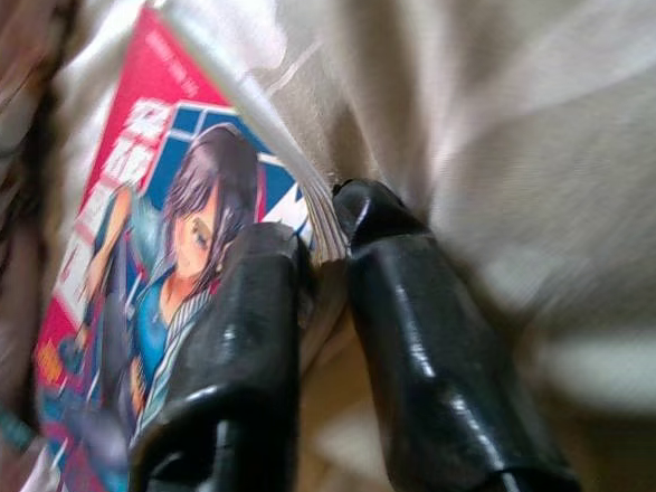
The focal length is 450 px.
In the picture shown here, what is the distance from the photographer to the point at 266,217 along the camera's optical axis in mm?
113

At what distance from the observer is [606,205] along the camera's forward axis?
6.2 cm

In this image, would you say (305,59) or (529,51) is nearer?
(529,51)

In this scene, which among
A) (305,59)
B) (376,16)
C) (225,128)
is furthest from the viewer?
(225,128)

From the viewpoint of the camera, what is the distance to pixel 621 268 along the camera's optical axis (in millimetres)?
62

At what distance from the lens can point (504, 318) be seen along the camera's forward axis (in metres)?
0.077

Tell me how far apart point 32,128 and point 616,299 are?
33.9 cm

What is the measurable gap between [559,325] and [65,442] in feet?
0.741

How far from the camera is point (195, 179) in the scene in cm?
14.1

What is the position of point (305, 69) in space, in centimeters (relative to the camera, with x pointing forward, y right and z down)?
(11.2, -0.6, -4.4)

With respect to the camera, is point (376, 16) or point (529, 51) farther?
point (376, 16)

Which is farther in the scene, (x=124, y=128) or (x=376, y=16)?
(x=124, y=128)

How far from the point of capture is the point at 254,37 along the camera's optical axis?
0.431 ft

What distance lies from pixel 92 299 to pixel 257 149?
123mm

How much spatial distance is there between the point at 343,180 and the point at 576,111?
0.051 meters

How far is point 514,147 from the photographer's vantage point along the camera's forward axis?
70mm

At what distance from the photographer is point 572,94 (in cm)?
6.4

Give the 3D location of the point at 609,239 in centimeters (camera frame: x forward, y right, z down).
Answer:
(6.2, 3.9, -0.1)

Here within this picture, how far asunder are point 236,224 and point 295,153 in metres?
0.027

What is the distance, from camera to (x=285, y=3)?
11.8cm

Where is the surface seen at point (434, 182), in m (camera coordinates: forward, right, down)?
(0.084, 0.020, -0.012)

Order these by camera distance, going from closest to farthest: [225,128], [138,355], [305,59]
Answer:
[305,59] < [225,128] < [138,355]

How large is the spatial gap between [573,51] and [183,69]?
125mm
